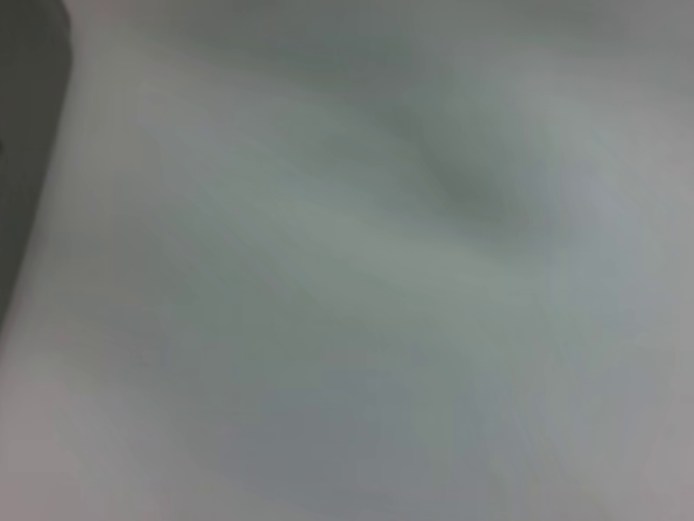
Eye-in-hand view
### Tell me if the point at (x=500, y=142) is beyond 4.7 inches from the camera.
yep

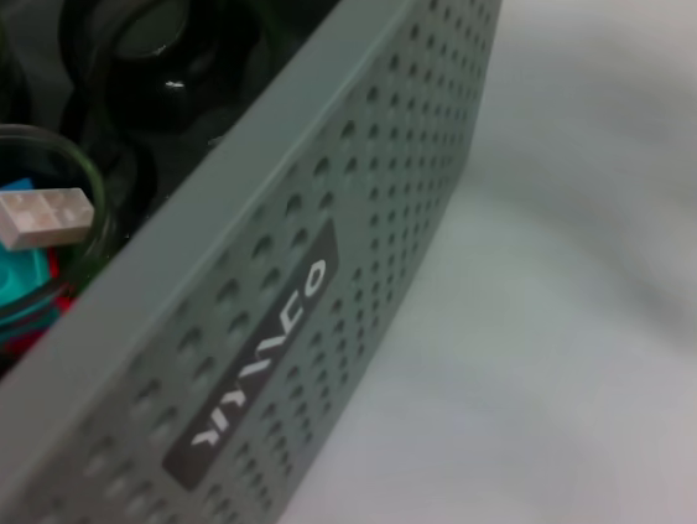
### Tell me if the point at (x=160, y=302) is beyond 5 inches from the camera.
nope

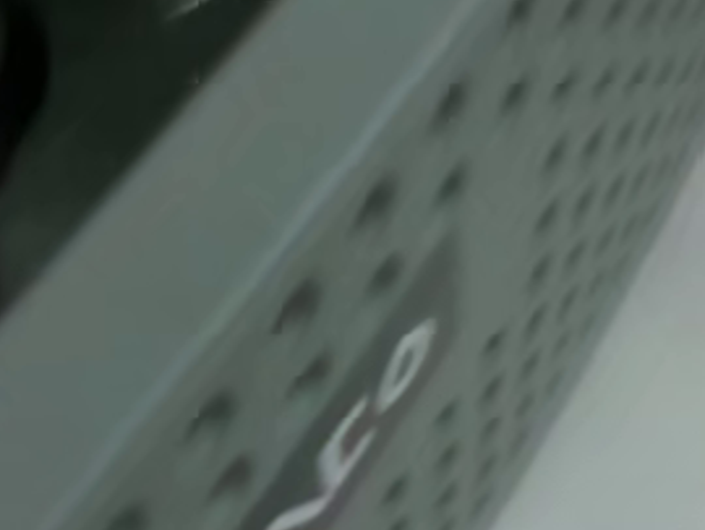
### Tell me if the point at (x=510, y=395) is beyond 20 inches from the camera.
nope

